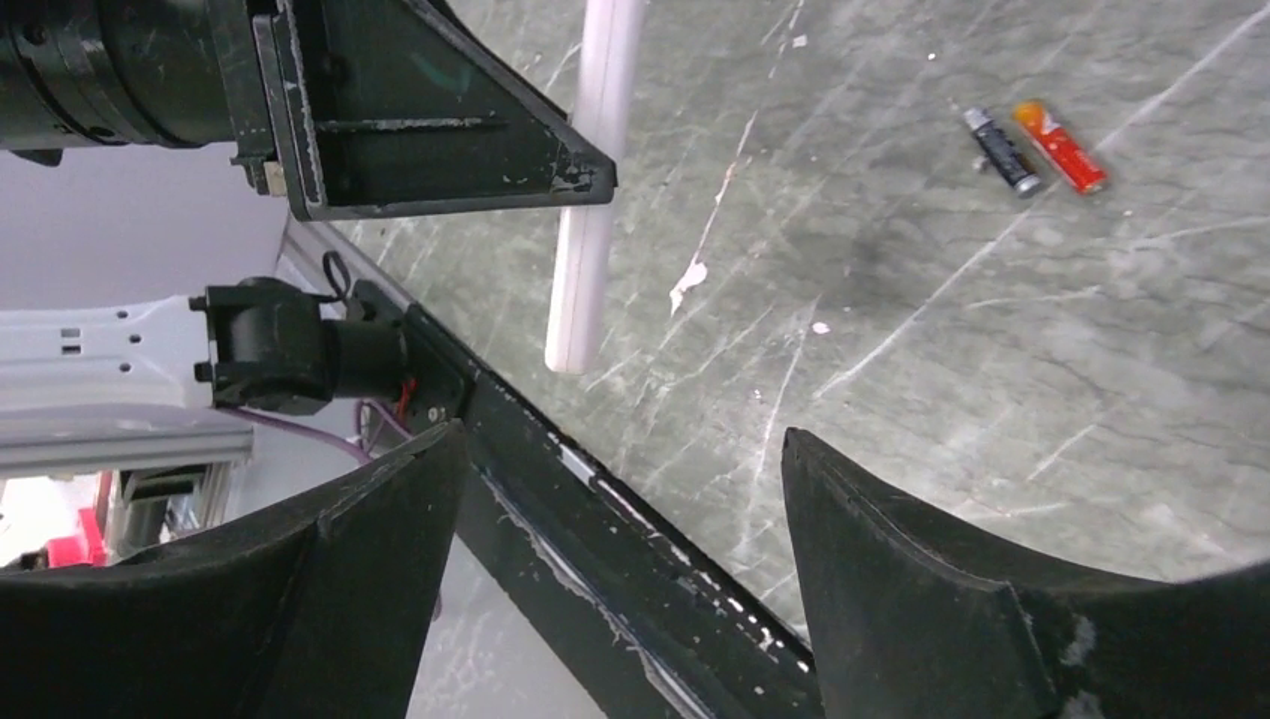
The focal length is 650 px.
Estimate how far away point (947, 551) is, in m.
0.076
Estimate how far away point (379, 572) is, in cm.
10.0
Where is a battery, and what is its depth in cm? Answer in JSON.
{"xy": [1047, 134], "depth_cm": 23.9}
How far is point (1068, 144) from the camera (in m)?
0.236
